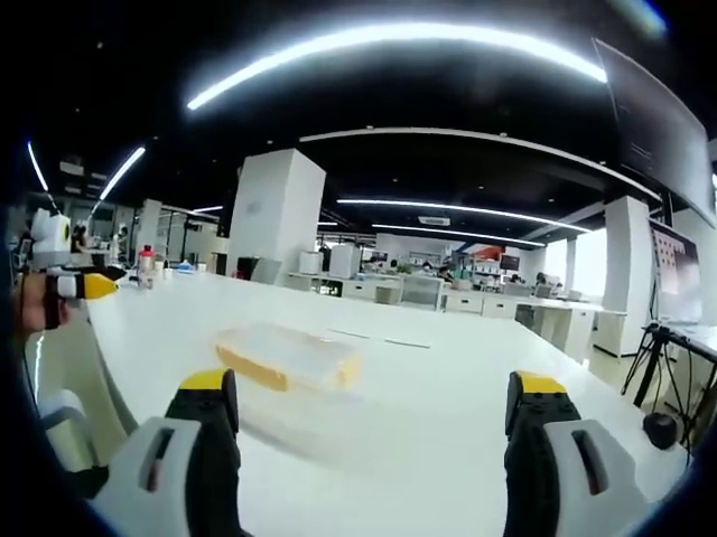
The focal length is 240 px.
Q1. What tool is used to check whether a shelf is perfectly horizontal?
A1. A spirit level

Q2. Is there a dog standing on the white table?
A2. No, there is no dog on the table.

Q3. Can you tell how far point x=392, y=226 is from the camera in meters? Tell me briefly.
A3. Close to 5.82 m.

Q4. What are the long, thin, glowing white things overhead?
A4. Ceiling lights

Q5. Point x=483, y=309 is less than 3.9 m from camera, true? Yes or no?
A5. yes

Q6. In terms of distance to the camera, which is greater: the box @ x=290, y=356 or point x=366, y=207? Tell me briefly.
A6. That's point x=366, y=207.

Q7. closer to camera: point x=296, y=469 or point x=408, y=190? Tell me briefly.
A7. The nearer one is point x=296, y=469.

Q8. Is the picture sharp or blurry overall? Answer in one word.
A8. Blurry

